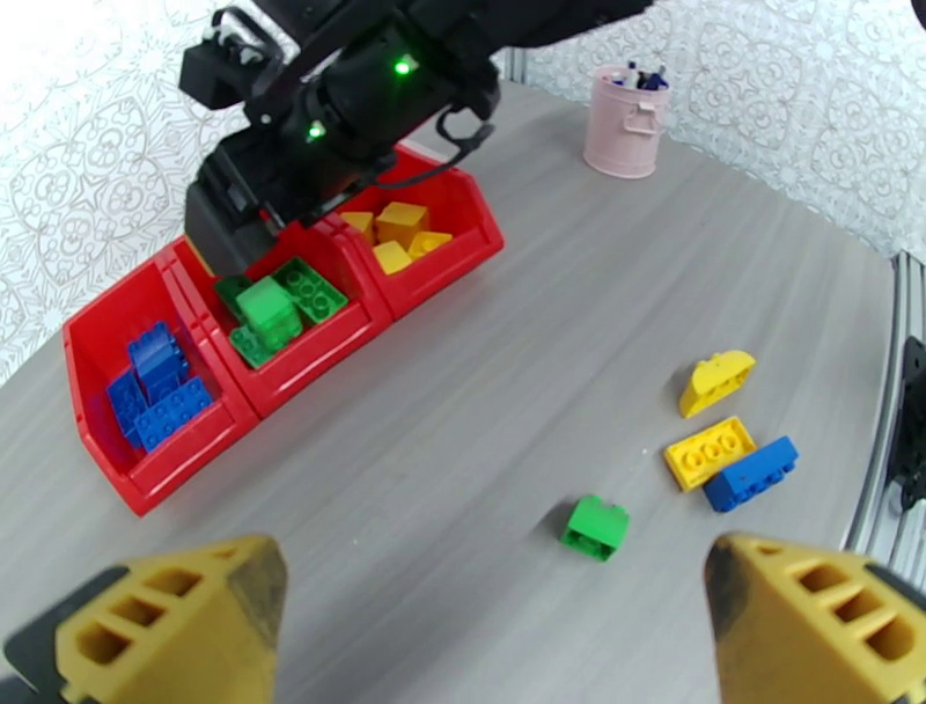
Question: If the image is turned a quarter turn clockwise, does the small green plastic brick seen at (596,529) end up higher or lower than the blue lego seen at (744,479)?
A: higher
B: lower
Answer: A: higher

Question: If this picture were rotated 180 degrees, would the blue lego seen at (744,479) end up to the left or right of the small green plastic brick seen at (596,529)?
A: left
B: right
Answer: A: left

Question: Which side edge of the frame is the red tray seen at (146,299) closest to: left or right?
A: left
B: right
Answer: A: left

Question: A person stands in front of the camera, facing it. Which of their hands, right or left, is farther from the red tray seen at (146,299)?
A: left
B: right
Answer: A: left

